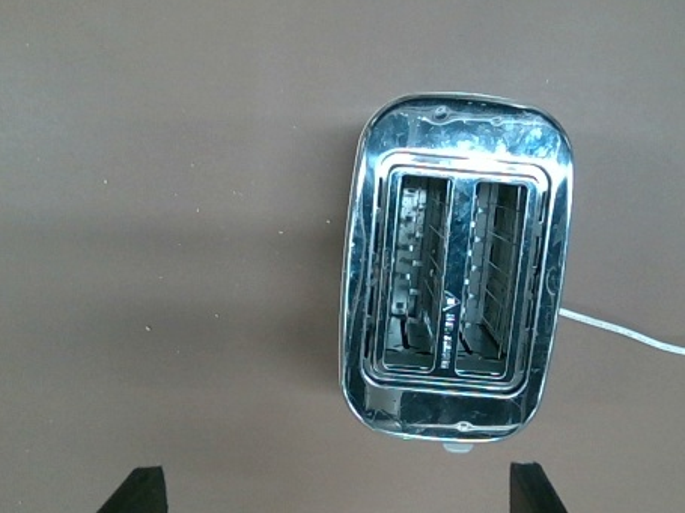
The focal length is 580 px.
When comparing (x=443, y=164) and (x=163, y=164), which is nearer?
(x=443, y=164)

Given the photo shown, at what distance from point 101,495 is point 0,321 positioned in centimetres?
21.6

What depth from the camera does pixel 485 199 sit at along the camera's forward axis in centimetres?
42.0

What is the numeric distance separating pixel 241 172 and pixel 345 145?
106 millimetres

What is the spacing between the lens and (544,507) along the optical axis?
0.398 feet

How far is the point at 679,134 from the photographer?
55.0cm

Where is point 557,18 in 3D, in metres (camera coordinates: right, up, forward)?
(0.206, 0.227, 0.544)

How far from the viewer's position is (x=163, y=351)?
24.28 inches

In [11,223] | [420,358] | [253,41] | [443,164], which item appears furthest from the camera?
[11,223]

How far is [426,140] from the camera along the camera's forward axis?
388 mm

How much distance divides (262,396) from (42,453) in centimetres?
25.0

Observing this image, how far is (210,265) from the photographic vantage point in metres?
0.600

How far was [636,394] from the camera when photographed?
0.589 metres

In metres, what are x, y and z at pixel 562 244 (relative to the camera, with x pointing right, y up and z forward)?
(0.153, 0.008, 0.397)

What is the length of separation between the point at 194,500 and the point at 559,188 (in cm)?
50.4

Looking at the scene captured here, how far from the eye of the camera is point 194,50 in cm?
57.2

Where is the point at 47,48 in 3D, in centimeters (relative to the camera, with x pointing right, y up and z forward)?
(-28.5, 20.2, 58.0)

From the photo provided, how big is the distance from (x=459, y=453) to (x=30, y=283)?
48.1 centimetres

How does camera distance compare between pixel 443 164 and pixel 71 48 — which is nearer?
pixel 443 164

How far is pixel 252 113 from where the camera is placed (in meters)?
0.577

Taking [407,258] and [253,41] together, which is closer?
[407,258]

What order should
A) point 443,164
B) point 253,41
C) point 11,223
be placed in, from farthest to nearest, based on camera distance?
point 11,223
point 253,41
point 443,164

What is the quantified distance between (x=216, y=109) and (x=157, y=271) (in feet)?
0.572
